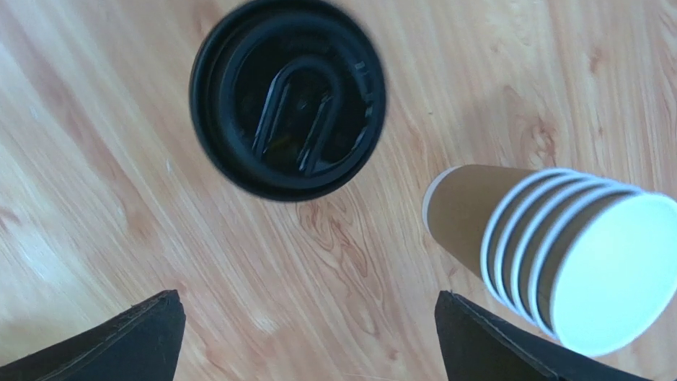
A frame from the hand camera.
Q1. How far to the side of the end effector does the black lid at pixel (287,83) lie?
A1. Left 9 mm.

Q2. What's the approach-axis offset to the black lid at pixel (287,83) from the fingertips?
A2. 86 mm.

